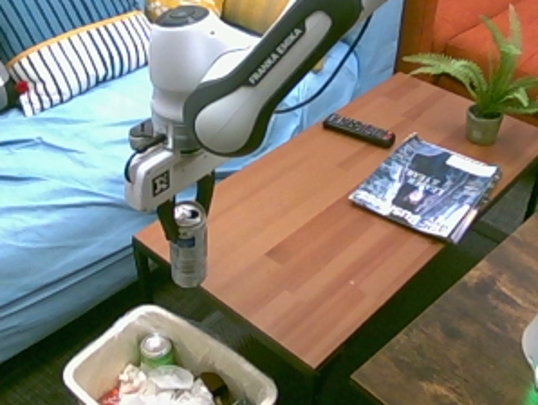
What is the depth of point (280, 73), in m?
0.778
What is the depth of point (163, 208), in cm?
101.1
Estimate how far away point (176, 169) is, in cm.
97.3
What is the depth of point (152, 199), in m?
0.954
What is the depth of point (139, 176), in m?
0.923
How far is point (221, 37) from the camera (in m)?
0.875
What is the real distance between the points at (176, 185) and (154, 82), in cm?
15.6
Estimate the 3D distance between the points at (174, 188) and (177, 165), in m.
0.034
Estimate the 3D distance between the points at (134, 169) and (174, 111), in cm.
9.0
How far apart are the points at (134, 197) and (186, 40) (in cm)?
22.4
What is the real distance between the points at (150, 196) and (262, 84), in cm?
25.8
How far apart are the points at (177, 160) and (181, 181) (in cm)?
3.9
